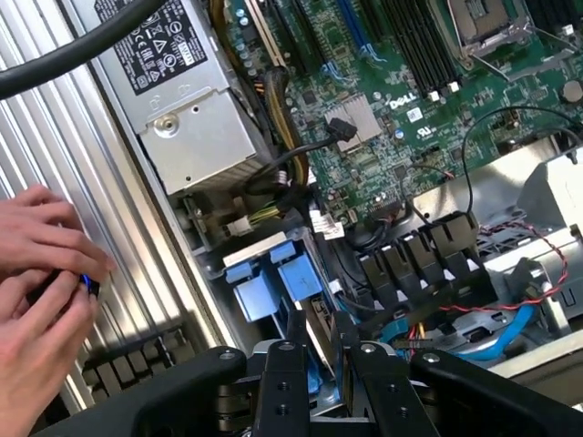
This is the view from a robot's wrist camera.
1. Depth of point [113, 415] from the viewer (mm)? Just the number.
76
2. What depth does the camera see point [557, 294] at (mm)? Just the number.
284
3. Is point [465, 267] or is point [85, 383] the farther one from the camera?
point [85, 383]
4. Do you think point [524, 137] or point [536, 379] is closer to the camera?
point [536, 379]
